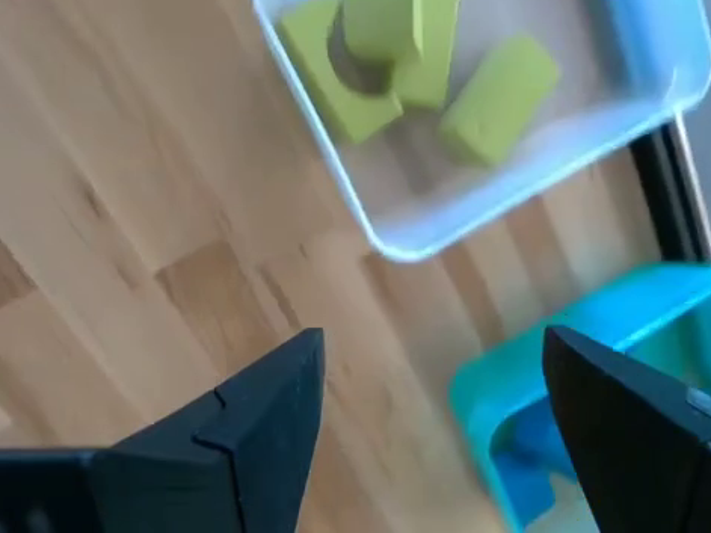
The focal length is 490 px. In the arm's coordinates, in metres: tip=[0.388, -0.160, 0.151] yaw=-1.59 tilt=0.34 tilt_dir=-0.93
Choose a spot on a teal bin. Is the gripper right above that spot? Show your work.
Teal bin: pixel (680, 301)
Going straight down, the gripper lands at: (329, 254)
Offset right in the picture: about 0.181 m
Offset up in the picture: about -0.025 m
Picture right, in the arm's axes = (cos(yaw), sin(yaw)) = (cos(-1.59), sin(-1.59)) = (-0.019, -1.000)
Picture up, in the arm's axes = (-sin(yaw), cos(yaw)) = (1.000, -0.019)
Move = offset right * picture right + offset up * picture up = 0.181 * (-0.019, -1.000) + (-0.025) * (1.000, -0.019) = (-0.028, -0.181) m
New position = tip + move = (0.388, -0.160) + (-0.028, -0.181) = (0.360, -0.341) m
Distance to move = sqrt((-0.028)^2 + (-0.181)^2) = 0.183 m
Lined up (within 0.02 m)? 0.183 >= 0.02, so no
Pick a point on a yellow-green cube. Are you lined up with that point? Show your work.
Yellow-green cube: pixel (489, 117)
Going straight down, the gripper lands at: (329, 254)
Offset right in the picture: about 0.075 m
Offset up in the picture: about 0.069 m
Picture right, in the arm's axes = (cos(yaw), sin(yaw)) = (cos(-1.59), sin(-1.59)) = (-0.019, -1.000)
Picture up, in the arm's axes = (-sin(yaw), cos(yaw)) = (1.000, -0.019)
Move = offset right * picture right + offset up * picture up = 0.075 * (-0.019, -1.000) + 0.069 * (1.000, -0.019) = (0.068, -0.076) m
New position = tip + move = (0.388, -0.160) + (0.068, -0.076) = (0.456, -0.236) m
Distance to move = sqrt(0.068^2 + (-0.076)^2) = 0.102 m
Lined up (within 0.02 m)? 0.102 >= 0.02, so no
